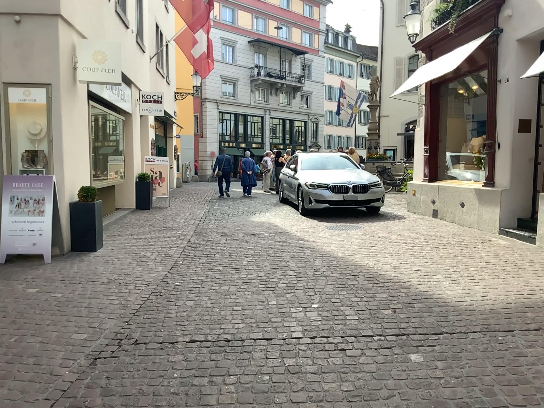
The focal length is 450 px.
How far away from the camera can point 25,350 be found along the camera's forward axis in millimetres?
3215

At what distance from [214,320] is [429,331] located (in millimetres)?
1672

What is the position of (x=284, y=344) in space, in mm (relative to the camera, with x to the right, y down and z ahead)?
(122, 995, 3227)

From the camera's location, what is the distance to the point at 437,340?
314 cm

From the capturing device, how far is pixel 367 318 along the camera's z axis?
11.9ft

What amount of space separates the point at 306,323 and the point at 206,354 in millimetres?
874

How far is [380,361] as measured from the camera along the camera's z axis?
114 inches

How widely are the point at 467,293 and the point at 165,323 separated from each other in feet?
8.75

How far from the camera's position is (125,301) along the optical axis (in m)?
4.32

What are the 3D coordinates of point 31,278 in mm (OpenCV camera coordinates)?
(-2587, 814, 4984)

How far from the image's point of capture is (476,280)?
14.6 feet

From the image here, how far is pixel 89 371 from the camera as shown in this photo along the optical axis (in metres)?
2.93

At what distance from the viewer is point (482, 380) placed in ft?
8.51

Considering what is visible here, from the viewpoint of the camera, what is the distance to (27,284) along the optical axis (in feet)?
15.6

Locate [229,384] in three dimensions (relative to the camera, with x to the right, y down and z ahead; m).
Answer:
(-0.23, 1.07, 2.69)
